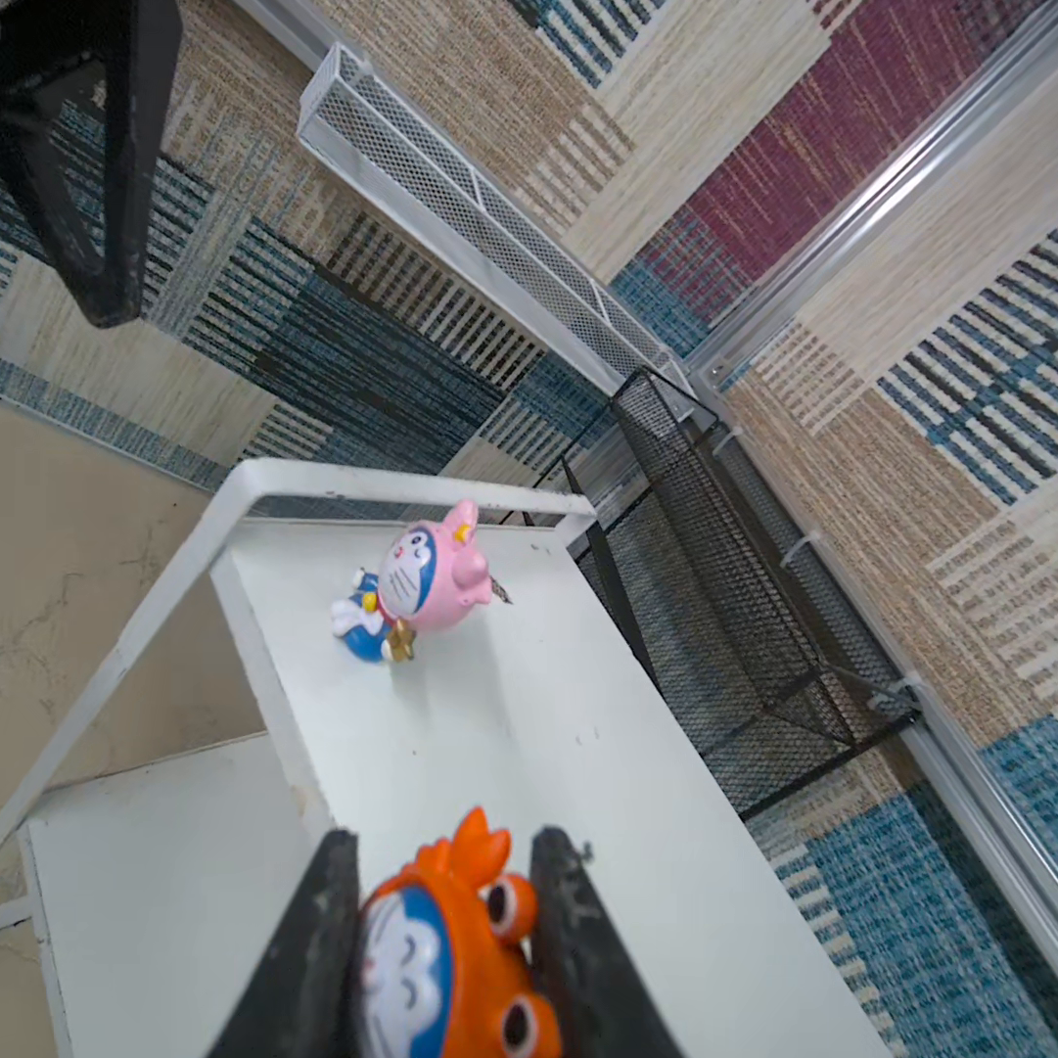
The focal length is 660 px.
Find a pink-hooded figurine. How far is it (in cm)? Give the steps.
Pixel: (430, 584)
Edge pixels: (390, 548), (447, 627)
Apparent span = sqrt((447 - 390)**2 + (627 - 548)**2) = 97 px
True span ~ 2.5 cm
Distance from the camera = focal length * true span / apparent span = 660 * 2.5 / 97 = 17.0 cm
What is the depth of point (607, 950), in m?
0.07
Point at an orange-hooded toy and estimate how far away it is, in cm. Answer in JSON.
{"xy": [456, 1029], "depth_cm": 7.7}
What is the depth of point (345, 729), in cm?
17.3
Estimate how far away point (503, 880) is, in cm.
8.6
